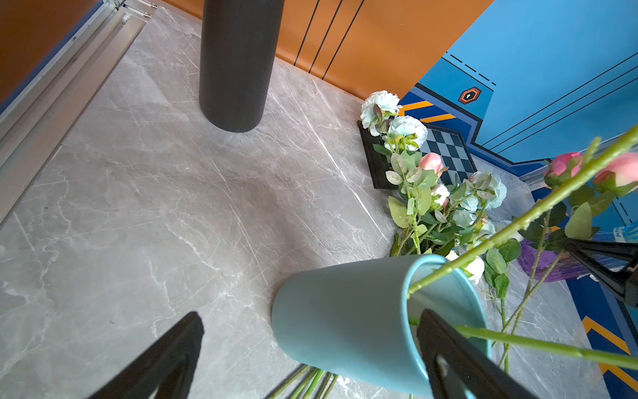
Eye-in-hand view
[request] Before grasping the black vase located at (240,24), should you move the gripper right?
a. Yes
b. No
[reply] b
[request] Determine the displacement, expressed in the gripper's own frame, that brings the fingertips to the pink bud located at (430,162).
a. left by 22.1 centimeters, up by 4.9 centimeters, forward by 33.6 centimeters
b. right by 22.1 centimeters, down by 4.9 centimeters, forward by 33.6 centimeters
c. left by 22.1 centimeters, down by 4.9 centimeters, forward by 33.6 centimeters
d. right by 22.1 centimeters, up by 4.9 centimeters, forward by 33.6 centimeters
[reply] b
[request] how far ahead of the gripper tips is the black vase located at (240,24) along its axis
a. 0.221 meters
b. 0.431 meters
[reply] a
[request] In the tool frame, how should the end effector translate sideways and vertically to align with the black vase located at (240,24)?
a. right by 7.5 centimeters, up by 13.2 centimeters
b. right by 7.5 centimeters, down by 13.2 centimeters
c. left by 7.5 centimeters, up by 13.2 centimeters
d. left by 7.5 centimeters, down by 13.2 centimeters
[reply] c
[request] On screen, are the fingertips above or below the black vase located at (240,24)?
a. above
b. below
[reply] b
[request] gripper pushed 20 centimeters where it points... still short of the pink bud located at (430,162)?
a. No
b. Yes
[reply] b
